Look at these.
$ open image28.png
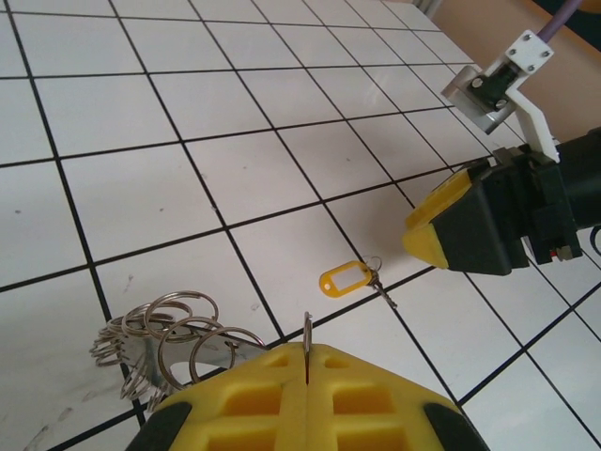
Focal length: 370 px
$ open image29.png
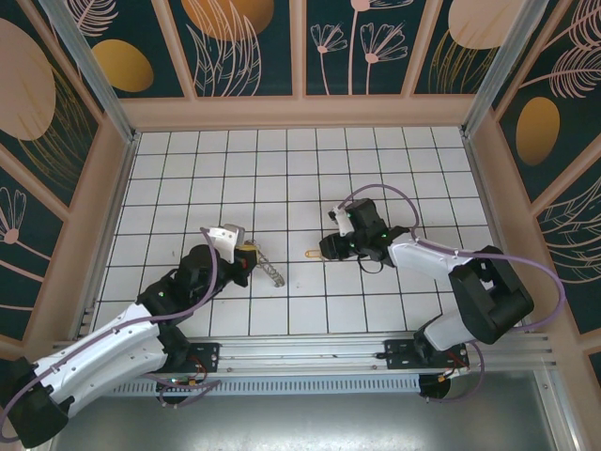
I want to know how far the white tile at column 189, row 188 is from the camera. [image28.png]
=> About 0.312 m.
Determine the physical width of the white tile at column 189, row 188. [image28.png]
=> About 0.094 m.
